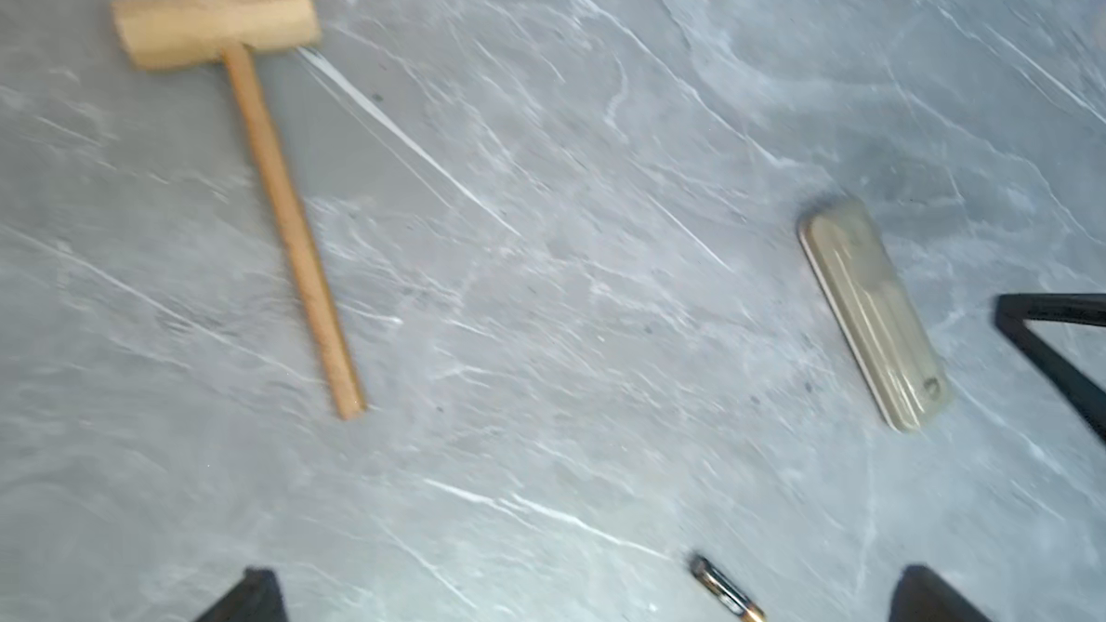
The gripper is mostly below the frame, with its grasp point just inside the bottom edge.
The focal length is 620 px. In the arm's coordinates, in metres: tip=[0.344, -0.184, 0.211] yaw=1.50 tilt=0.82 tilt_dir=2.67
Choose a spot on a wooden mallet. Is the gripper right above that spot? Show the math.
Wooden mallet: pixel (208, 23)
Spot straight below the gripper: (408, 496)
Gap right in the picture ≈ -0.095 m
Gap up in the picture ≈ 0.177 m
Picture right, in the arm's axes = (cos(yaw), sin(yaw)) = (cos(1.50), sin(1.50)) = (0.071, 0.997)
Picture up, in the arm's axes = (-sin(yaw), cos(yaw)) = (-0.997, 0.071)
Move = gap right * picture right + gap up * picture up = -0.095 * (0.071, 0.997) + 0.177 * (-0.997, 0.071) = (-0.183, -0.082) m
Goal = tip + move = (0.344, -0.184) + (-0.183, -0.082) = (0.161, -0.266) m
Distance to move = sqrt((-0.183)^2 + (-0.082)^2) = 0.201 m
Lined up (within 0.02 m)? 0.201 >= 0.02, so no
